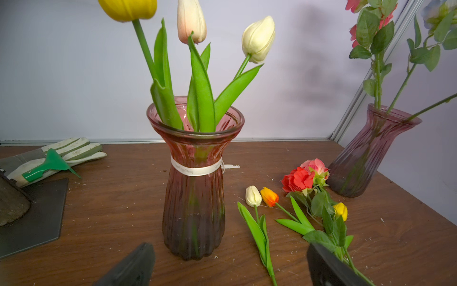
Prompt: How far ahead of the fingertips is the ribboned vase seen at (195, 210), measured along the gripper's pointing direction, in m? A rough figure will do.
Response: 0.09 metres

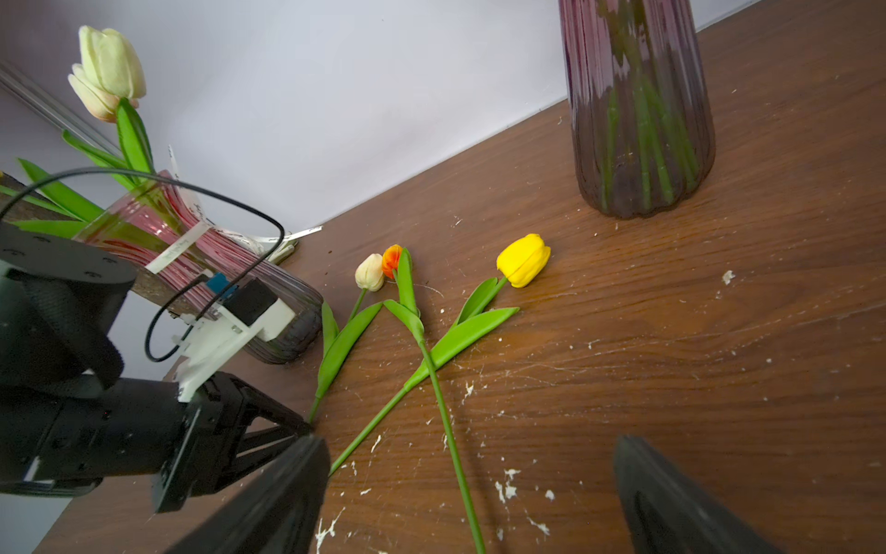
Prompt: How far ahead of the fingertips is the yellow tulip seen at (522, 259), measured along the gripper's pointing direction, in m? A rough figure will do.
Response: 0.17 metres

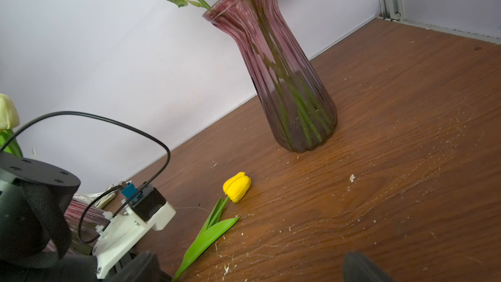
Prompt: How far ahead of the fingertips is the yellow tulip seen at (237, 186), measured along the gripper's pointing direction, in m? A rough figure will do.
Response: 0.20 metres

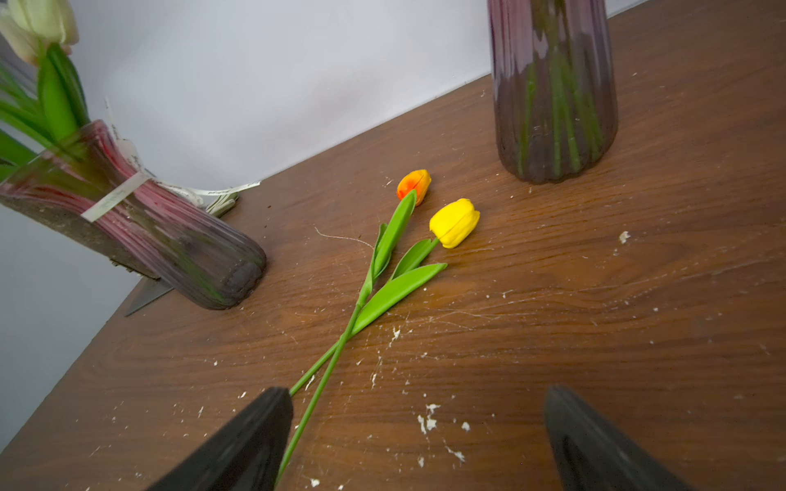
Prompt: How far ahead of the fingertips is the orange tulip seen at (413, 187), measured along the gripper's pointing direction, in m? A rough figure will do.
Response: 0.26 metres

